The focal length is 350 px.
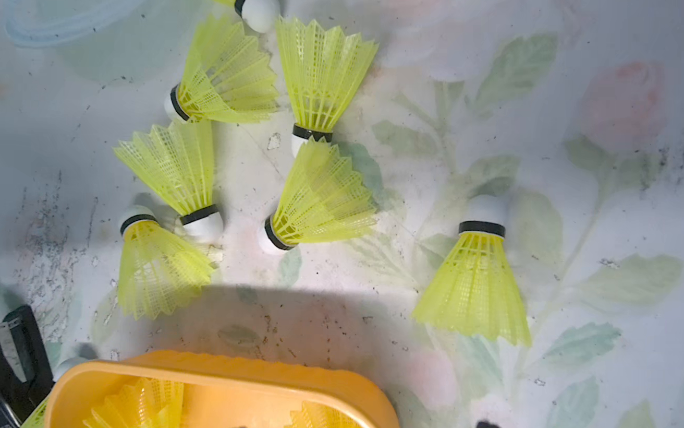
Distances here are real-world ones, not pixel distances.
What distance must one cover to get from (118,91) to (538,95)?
1.072ft

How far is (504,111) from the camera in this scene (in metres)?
0.22

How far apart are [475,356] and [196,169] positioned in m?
0.23

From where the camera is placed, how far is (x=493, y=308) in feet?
0.58

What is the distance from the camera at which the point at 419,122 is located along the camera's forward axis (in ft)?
0.79

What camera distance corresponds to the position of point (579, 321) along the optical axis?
0.678 feet

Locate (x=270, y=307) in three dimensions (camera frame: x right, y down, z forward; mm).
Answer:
(-54, 67, 267)

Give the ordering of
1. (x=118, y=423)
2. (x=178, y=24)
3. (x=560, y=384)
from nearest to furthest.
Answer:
(x=560, y=384)
(x=118, y=423)
(x=178, y=24)

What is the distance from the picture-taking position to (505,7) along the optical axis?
0.23 metres

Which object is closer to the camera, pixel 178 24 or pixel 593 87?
pixel 593 87

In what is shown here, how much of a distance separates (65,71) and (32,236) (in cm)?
14.6

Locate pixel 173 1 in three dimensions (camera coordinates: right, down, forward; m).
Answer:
(-0.136, -0.159, 0.299)

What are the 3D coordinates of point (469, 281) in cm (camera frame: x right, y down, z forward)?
(7.1, 3.5, 19.0)

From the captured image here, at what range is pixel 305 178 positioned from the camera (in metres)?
0.22

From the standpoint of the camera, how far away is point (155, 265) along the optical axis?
0.26m

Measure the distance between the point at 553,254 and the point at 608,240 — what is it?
0.03 meters

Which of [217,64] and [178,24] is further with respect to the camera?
[178,24]

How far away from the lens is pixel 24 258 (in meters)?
0.34

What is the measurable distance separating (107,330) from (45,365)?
0.07 metres

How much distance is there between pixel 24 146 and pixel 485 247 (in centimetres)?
41.3

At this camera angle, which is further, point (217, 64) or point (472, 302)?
point (217, 64)

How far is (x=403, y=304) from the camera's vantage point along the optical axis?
0.779 ft

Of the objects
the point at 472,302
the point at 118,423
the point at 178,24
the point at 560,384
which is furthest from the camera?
the point at 178,24
